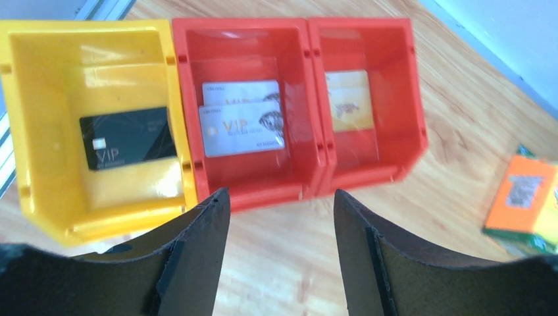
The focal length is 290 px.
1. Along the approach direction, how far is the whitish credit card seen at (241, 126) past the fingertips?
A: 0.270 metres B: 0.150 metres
B: 0.150 metres
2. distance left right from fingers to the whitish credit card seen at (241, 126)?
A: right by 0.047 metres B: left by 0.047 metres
B: left by 0.047 metres
